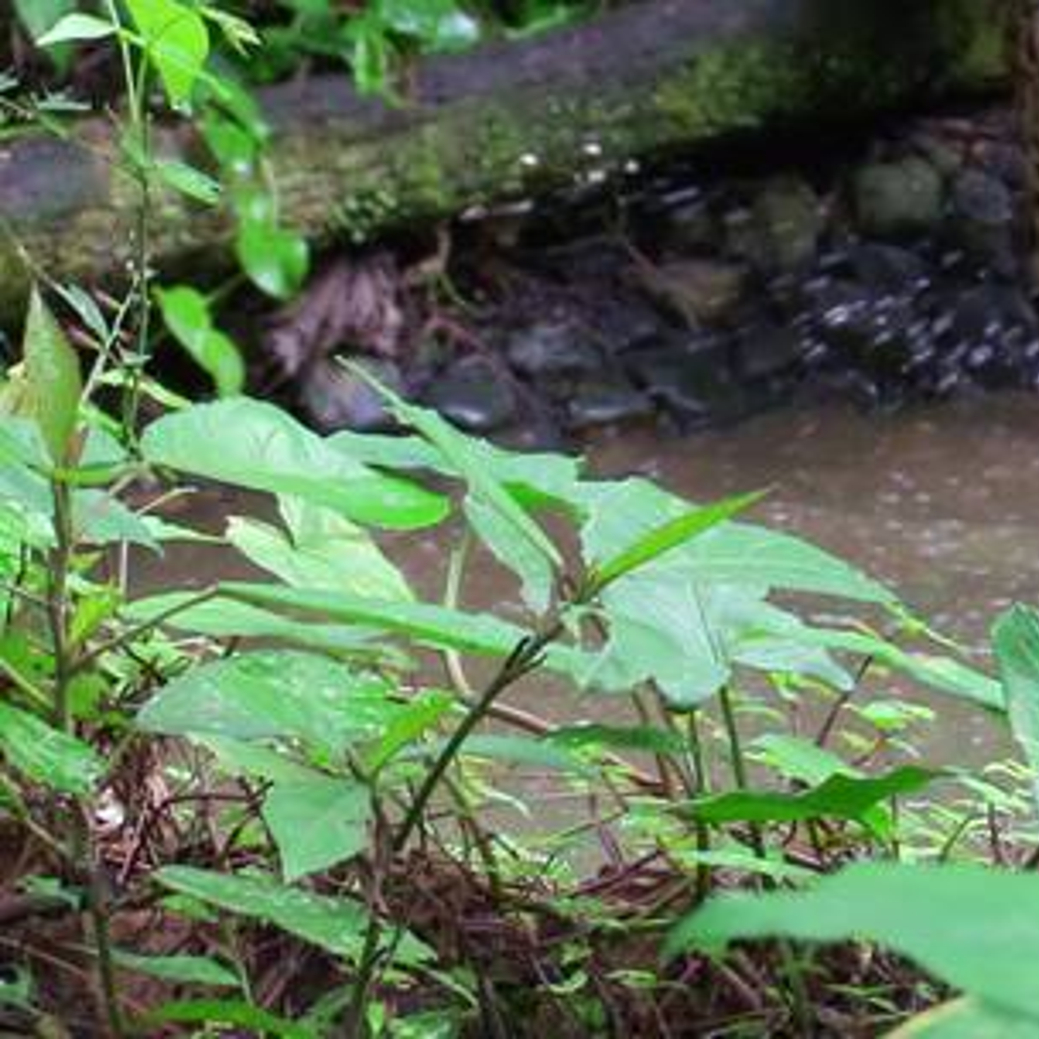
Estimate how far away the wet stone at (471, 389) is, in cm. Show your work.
Opposite edges: (424, 395), (518, 395)
Physical size ≈ 13.4 cm
Size in the image = 518 - 424 = 94 px
Focal length ≈ 6140 px
Depth = focal length · physical size / size in the image = 6140 · 13.4 / 94 = 875.3 cm
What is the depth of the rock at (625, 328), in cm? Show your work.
Opposite edges: (591, 325), (667, 325)
Physical size ≈ 11.1 cm
Size in the image = 667 - 591 = 76 px
Depth = focal length · physical size / size in the image = 6140 · 11.1 / 76 = 896.8 cm
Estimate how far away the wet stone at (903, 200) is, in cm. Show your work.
Opposite edges: (851, 196), (945, 197)
Physical size ≈ 13.9 cm
Size in the image = √((945 - 851)² + (197 - 196)²) = 94 px
Depth = focal length · physical size / size in the image = 6140 · 13.9 / 94 = 907.9 cm
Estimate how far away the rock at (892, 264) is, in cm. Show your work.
Opposite edges: (845, 262), (925, 267)
Physical size ≈ 11.8 cm
Size in the image = √((925 - 845)² + (267 - 262)²) = 80 px
Depth = focal length · physical size / size in the image = 6140 · 11.8 / 80 = 905.6 cm
